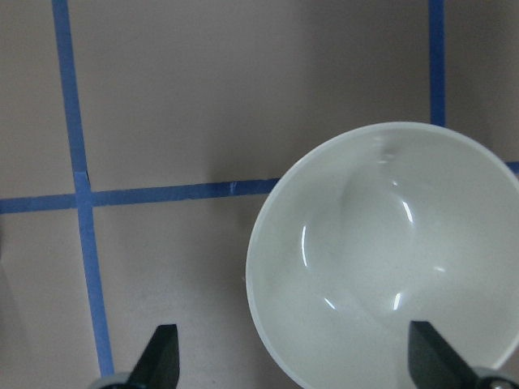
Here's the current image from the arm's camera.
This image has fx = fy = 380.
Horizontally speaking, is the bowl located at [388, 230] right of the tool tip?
Yes
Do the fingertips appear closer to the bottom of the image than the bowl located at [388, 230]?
Yes
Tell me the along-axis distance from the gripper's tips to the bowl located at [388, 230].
9.9cm
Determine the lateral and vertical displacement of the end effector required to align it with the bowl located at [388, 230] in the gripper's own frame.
7.2cm right and 2.3cm up
